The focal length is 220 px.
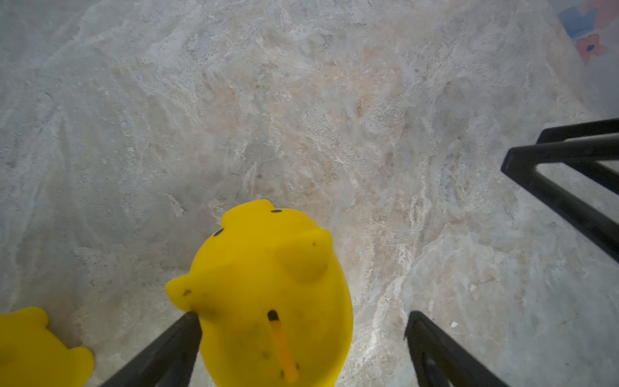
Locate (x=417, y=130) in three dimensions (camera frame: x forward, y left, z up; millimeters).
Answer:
(258, -134, 75)

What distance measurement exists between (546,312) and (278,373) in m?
0.324

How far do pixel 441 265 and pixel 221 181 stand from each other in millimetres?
242

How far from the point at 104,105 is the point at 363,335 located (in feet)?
1.050

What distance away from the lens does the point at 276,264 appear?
10.3cm

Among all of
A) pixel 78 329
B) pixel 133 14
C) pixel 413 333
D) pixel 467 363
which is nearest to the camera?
pixel 467 363

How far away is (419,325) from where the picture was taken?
0.083m

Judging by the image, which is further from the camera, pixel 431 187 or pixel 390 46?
pixel 390 46

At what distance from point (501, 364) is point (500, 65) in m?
0.350

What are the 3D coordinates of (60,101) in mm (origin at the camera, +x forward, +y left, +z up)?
(200, 227, 83)

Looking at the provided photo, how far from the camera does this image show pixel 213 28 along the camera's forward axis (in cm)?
23.8

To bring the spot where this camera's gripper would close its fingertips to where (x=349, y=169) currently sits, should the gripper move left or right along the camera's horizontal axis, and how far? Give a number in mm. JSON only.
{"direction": "right", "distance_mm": 48}

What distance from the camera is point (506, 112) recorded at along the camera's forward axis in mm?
288

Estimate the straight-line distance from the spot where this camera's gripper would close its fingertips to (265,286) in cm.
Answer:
2.2

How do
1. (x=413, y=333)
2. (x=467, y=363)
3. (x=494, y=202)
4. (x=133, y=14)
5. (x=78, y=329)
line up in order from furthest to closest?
(x=494, y=202), (x=133, y=14), (x=78, y=329), (x=413, y=333), (x=467, y=363)

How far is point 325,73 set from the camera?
250mm

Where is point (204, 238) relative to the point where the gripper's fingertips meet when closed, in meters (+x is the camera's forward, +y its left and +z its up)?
(0.102, 0.092, 0.015)

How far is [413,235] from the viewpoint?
23.2 cm

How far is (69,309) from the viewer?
0.172 meters

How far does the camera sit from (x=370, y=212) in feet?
0.750

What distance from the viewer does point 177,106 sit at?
0.216 m

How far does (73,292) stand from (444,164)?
0.377 m

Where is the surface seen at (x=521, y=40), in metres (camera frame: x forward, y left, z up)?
(0.318, -0.319, 0.216)

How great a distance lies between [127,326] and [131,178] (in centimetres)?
11.7

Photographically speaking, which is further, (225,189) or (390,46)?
(390,46)

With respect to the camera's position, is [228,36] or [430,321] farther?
[228,36]

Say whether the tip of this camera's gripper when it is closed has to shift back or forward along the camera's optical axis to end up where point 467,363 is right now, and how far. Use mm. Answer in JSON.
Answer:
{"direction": "back", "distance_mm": 33}
